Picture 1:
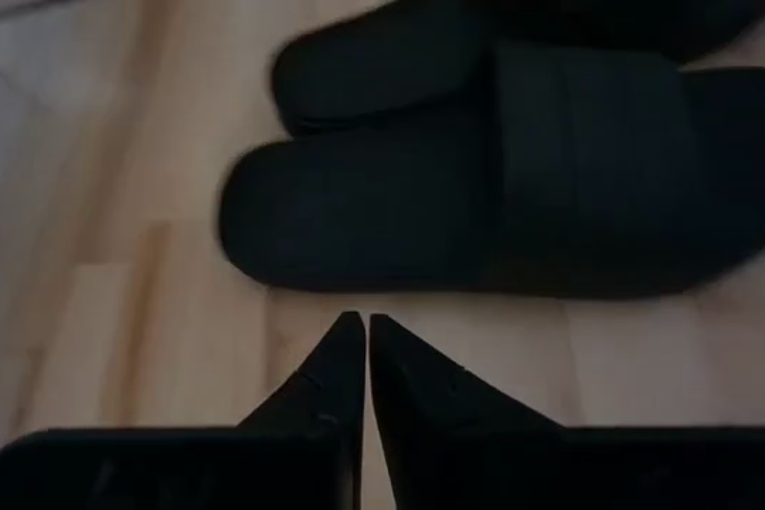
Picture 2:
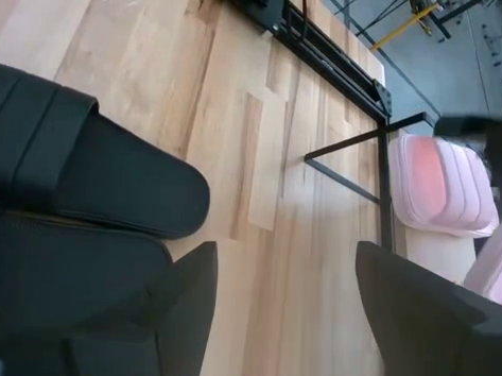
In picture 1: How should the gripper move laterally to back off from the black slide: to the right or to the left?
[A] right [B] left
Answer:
[B]
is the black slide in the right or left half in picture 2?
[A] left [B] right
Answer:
[A]
